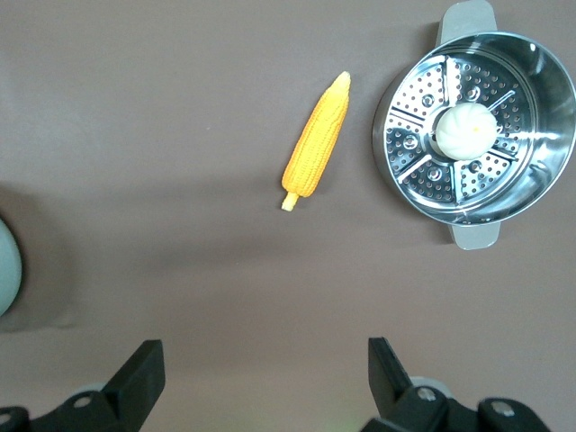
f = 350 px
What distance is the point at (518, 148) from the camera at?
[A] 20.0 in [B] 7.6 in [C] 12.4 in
A
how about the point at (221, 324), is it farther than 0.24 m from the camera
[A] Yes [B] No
A
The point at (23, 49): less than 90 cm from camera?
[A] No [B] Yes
B
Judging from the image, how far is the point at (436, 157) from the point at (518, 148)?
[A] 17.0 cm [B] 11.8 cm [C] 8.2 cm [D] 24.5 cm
B
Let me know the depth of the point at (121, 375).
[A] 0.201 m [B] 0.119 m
B
